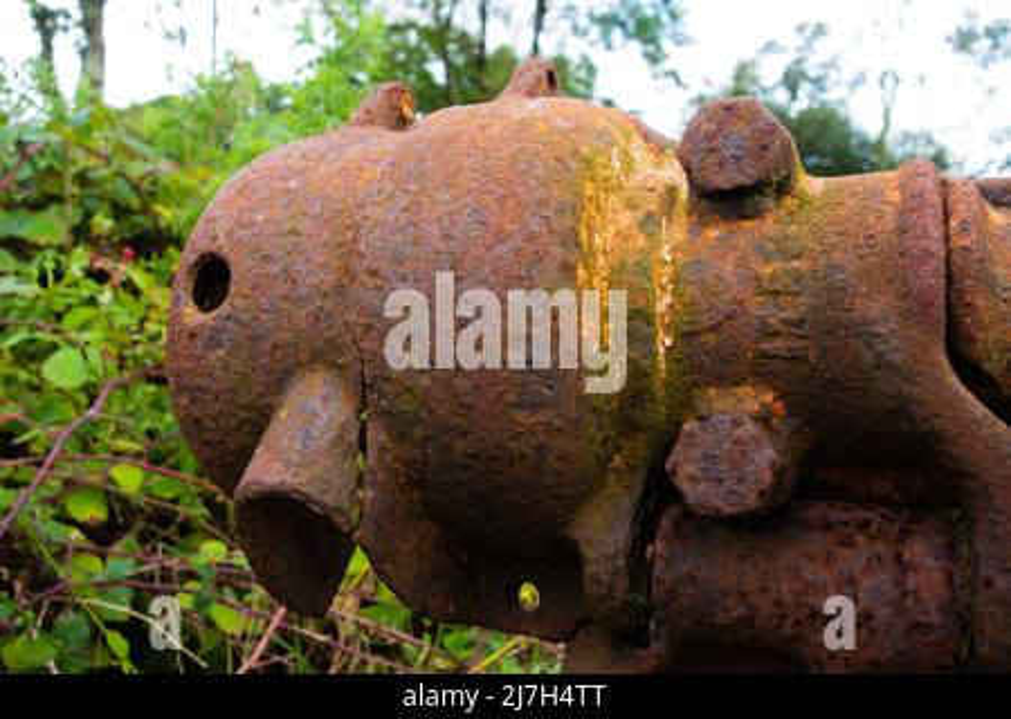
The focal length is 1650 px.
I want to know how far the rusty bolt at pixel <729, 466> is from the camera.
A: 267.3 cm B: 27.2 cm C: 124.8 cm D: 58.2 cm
D
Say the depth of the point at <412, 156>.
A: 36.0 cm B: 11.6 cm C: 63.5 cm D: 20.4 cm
C
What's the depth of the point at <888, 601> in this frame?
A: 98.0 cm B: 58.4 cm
B
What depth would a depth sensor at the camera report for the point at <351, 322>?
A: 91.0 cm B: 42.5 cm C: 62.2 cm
C
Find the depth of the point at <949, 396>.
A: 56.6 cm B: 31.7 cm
A
